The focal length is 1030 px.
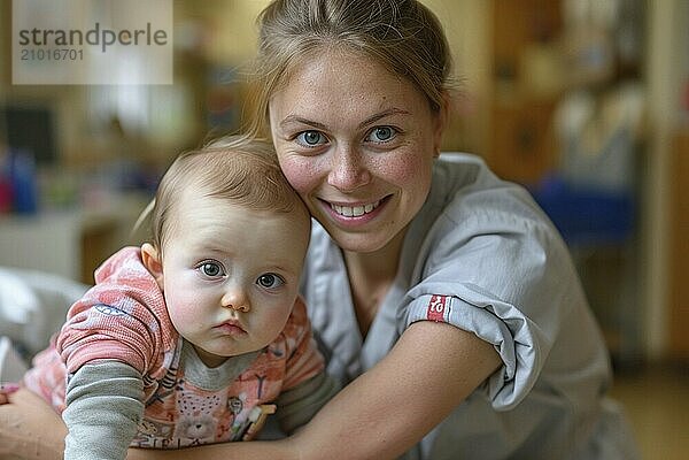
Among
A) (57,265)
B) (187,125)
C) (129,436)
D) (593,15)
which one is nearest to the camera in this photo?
(129,436)

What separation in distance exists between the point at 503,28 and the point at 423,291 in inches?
116

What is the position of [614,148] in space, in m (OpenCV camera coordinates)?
(0.74, -0.22, 2.81)

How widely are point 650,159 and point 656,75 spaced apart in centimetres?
23

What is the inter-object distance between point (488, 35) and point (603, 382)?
269 centimetres

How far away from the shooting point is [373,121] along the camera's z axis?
2.64ft

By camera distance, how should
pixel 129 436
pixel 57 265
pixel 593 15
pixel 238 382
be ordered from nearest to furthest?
pixel 129 436, pixel 238 382, pixel 57 265, pixel 593 15

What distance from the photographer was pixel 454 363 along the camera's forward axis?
817 millimetres

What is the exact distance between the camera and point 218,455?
0.82 m

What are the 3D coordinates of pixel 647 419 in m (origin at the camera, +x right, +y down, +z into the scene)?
(0.71, 0.44, 2.42)

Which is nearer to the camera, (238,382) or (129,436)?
(129,436)

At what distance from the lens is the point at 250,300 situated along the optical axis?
2.51 feet

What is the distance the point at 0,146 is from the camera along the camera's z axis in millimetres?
2611

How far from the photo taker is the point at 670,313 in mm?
2869

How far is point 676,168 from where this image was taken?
286 centimetres

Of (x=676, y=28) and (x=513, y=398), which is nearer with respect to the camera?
(x=513, y=398)

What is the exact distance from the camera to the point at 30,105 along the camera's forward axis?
8.02 ft

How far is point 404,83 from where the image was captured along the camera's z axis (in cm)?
82

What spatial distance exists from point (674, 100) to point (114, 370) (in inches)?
96.4

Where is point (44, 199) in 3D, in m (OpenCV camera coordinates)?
(-0.71, -0.07, 2.45)

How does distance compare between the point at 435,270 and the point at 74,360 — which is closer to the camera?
the point at 74,360

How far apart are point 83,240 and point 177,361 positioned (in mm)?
1214

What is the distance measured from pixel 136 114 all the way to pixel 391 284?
421mm
